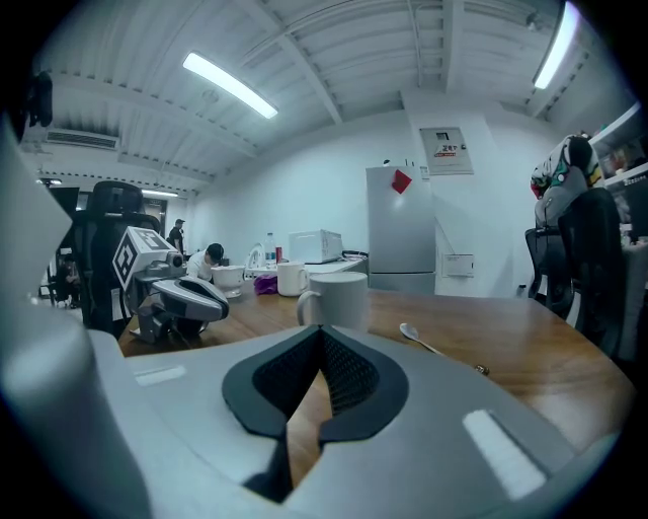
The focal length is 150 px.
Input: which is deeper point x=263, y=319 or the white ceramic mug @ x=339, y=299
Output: Of the pair point x=263, y=319 and the white ceramic mug @ x=339, y=299, the one farther out is point x=263, y=319.
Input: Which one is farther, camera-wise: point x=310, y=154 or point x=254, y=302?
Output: Between point x=310, y=154 and point x=254, y=302, the more distant from the lens is point x=310, y=154.
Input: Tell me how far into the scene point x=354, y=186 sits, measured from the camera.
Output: The distance between the camera and point x=354, y=186 comes out to 159.8 centimetres.
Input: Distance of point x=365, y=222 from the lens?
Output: Point x=365, y=222 has a depth from the camera of 157.3 centimetres.
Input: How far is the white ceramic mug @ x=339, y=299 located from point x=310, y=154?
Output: Taking depth into account, the white ceramic mug @ x=339, y=299 and point x=310, y=154 are 221.4 centimetres apart.
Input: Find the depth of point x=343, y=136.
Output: Point x=343, y=136 is at a depth of 163.5 centimetres.
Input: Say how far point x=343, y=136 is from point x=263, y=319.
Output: The direct distance between point x=343, y=136 and point x=263, y=319 works out to 215.4 centimetres.
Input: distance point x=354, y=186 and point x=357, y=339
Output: As the crow flies, point x=354, y=186 to point x=357, y=339 is 175.6 centimetres.
